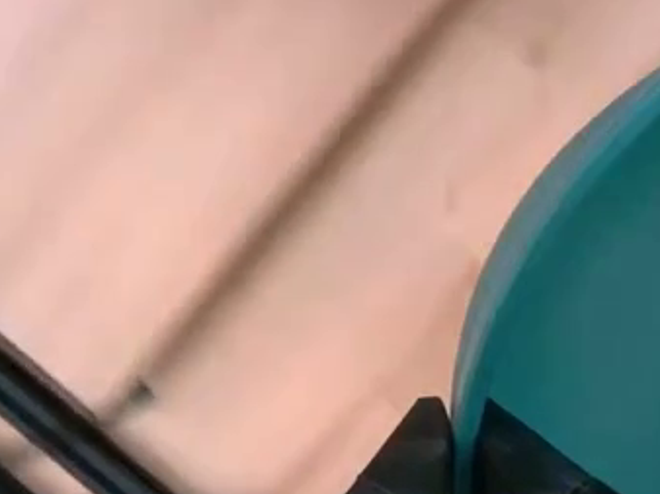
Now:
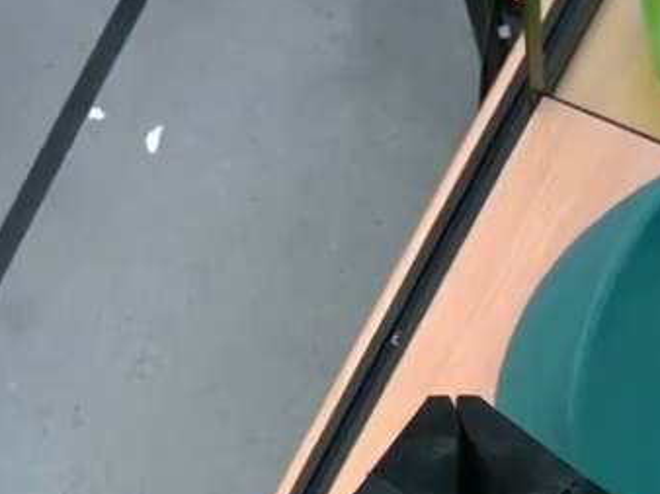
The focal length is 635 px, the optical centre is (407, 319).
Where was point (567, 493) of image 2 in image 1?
on the gripper
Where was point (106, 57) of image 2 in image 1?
out of view
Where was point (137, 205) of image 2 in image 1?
out of view
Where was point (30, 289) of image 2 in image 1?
out of view
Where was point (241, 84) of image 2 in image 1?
out of view
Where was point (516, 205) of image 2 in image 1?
out of view
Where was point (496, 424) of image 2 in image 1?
on the gripper
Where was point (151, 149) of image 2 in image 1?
out of view
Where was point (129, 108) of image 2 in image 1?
out of view
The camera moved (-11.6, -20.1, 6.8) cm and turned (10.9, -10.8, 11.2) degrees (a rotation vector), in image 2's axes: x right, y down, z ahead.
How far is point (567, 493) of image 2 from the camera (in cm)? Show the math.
Same point in image 1: it moves with the camera, so can't triangulate
Depth by eye ≈ 6.9 cm
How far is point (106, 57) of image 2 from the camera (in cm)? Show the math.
Same point in image 1: out of view, so can't triangulate
Depth by eye ≈ 142.2 cm
